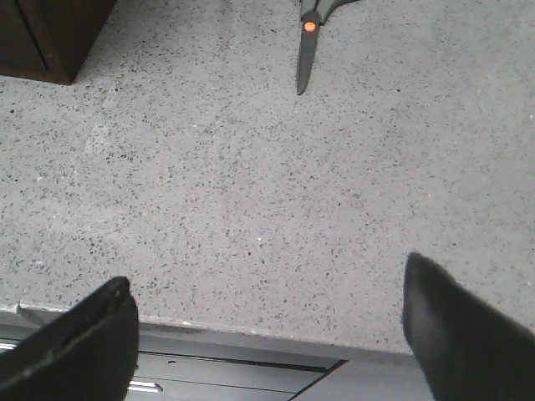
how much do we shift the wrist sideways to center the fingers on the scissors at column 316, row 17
4.3 cm to the right

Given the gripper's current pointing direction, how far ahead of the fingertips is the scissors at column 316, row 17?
approx. 32.2 cm

